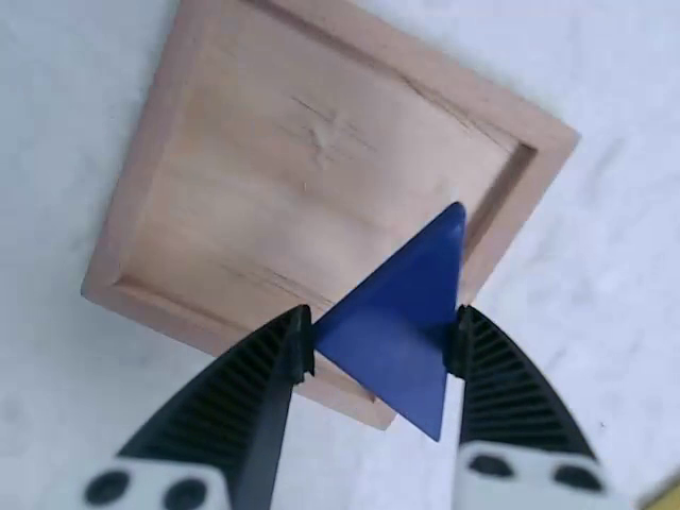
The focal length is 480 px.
Query: Tell me the distance from the camera to the surface at <56, 186>. Measure in centimetres.
Result: Approximately 18.0 centimeters
Query: From this vantage point, how far off is the surface at <309, 206>? Measure in centimetres.
Result: Approximately 17.8 centimeters
Query: Checking: how far is the surface at <357, 476> from my camera right now? Measure in centimetres.
Result: Approximately 21.8 centimeters
Query: depth from camera for the surface at <133, 465>
Measure in centimetres.
Result: Approximately 7.7 centimeters
